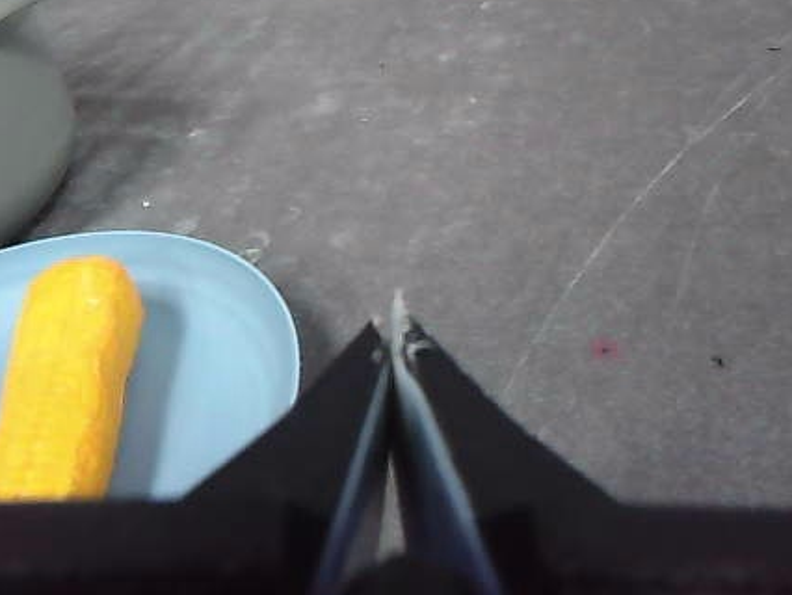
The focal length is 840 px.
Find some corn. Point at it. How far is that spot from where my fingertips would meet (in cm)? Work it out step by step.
Where the fingertips would meet: pixel (393, 339), depth ≈ 13.4 cm
Corn: pixel (67, 372), depth ≈ 26.6 cm
Forward = object depth − fingertip depth = 26.6 − 13.4 = 13.2 cm
Right of the fingertips ≈ -10.3 cm
Down from the fingertips ≈ 3.6 cm
Straight-line distance = √(forward² + right² + down²) = √(13.2² + (-10.3)² + 3.6²) = 17.1 cm
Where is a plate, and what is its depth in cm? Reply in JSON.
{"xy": [211, 311], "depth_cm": 32.7}
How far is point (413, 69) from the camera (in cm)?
51.0
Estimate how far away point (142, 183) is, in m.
0.438
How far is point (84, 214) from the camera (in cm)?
41.7
